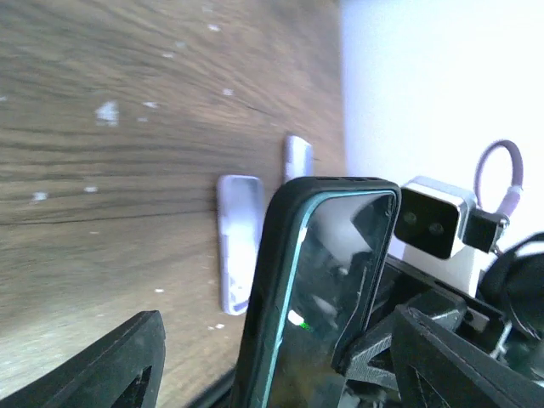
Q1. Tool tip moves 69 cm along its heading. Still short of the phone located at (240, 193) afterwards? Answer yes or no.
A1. no

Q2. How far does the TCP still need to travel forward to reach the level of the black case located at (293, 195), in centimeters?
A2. 1.5 cm more.

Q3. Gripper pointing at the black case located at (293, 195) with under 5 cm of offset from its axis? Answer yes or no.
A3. yes

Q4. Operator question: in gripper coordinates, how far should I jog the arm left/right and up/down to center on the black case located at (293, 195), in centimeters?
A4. It's 0.4 cm to the right and 3.5 cm up in the gripper's frame.

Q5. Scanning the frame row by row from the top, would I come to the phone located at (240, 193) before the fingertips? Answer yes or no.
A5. Yes.

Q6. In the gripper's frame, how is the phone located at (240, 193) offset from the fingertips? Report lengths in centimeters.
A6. Measured from the fingertips in the end effector's frame, the phone located at (240, 193) lies 4.1 cm to the left, 7.6 cm down and 28.4 cm forward.

